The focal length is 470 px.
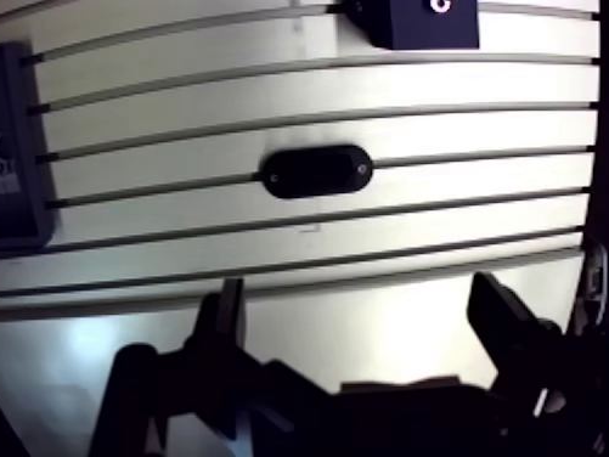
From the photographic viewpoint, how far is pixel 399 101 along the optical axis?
1.376ft

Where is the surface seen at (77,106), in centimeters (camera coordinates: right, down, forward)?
(-21.3, -11.6, 39.2)

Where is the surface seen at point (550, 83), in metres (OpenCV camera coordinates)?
(0.257, -0.151, 0.421)

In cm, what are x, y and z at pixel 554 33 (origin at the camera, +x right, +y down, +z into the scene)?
(25.9, -19.9, 39.8)

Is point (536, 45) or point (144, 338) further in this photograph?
point (144, 338)

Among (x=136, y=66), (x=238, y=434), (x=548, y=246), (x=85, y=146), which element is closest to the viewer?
(x=238, y=434)

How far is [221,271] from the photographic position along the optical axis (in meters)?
0.48

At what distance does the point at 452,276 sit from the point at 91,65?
42.9 centimetres

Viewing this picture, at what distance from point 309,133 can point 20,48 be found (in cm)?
29.1

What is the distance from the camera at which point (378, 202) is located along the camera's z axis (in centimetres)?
46.2

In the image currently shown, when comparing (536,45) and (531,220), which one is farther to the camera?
(531,220)

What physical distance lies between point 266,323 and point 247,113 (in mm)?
227

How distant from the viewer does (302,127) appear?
42.3 cm

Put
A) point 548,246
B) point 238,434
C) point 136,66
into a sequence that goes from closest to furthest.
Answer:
1. point 238,434
2. point 136,66
3. point 548,246

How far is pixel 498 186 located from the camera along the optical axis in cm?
46.5

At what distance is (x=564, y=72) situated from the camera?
0.42 metres

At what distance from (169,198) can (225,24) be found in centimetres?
17.4

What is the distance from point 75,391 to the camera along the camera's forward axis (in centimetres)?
51.8

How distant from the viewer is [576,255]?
0.50 m

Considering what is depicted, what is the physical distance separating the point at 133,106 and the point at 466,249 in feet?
1.23

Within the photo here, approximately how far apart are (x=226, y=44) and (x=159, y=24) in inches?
2.49

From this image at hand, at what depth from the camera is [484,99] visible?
423 millimetres

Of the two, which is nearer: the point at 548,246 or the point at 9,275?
the point at 9,275
